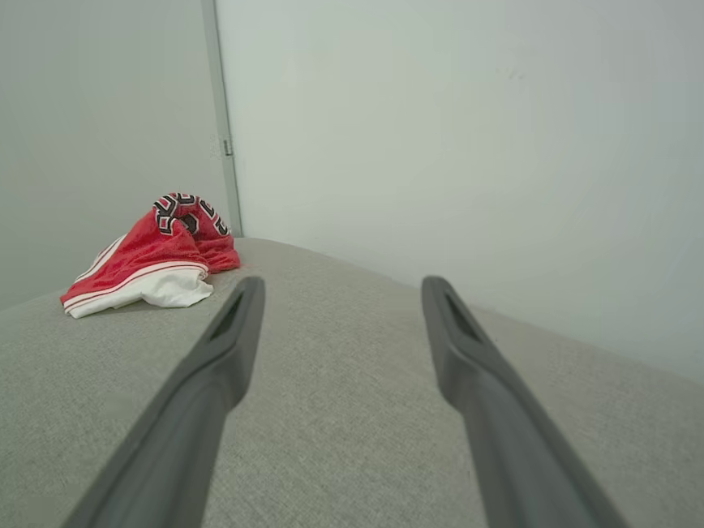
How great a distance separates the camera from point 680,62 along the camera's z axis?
0.416 metres

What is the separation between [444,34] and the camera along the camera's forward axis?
0.567 meters

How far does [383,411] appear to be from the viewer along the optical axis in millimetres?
289

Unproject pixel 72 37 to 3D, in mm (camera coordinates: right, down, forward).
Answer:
(-489, -397, 657)

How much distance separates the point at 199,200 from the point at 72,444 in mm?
325

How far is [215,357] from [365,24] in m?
0.697

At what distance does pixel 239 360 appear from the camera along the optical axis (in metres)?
0.085

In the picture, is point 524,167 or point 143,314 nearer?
point 143,314

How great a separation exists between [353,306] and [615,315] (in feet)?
1.163

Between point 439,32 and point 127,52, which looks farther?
point 127,52

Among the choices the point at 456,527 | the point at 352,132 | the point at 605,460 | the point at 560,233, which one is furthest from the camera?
the point at 352,132

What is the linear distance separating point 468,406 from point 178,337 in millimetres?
350

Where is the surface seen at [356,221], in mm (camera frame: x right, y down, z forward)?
(8, -82, 769)

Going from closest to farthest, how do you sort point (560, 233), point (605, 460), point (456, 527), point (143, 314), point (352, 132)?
point (456, 527), point (605, 460), point (143, 314), point (560, 233), point (352, 132)

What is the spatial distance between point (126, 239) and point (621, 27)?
2.080ft

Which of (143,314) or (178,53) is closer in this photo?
(143,314)

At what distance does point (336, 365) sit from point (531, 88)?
0.437 metres

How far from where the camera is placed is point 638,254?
1.601 ft

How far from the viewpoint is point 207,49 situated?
0.848 meters

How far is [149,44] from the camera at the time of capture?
0.758m

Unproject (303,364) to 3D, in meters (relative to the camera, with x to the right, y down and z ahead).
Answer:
(-0.042, 0.086, 0.338)

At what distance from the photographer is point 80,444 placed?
26.2cm

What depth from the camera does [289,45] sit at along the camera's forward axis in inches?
29.74
